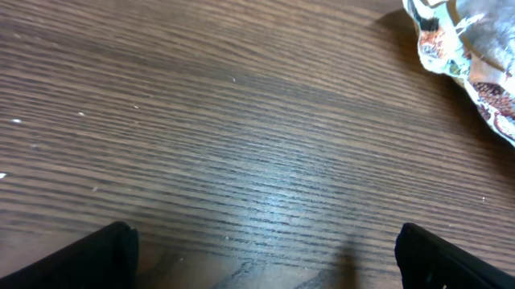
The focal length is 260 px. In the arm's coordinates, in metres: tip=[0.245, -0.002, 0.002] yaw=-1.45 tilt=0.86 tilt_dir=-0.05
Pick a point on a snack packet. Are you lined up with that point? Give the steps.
Snack packet: at (471, 55)
Spot straight below the gripper: (248, 239)
Offset right in the picture ≈ 0.129 m
Offset up in the picture ≈ 0.104 m
Picture right, in the arm's axes = (cos(yaw), sin(yaw)) = (cos(-1.45), sin(-1.45)) = (0.121, -0.993)
Picture up, in the arm's axes = (-sin(yaw), cos(yaw)) = (0.993, 0.121)
Move = offset right × picture right + offset up × picture up = 0.129 × (0.121, -0.993) + 0.104 × (0.993, 0.121) = (0.119, -0.116) m
Target = tip + move = (0.245, -0.002) + (0.119, -0.116) = (0.364, -0.118) m
Distance to move = √(0.119² + (-0.116)²) = 0.166 m
Lined up (within 0.02 m)? 0.166 ≥ 0.02, so no
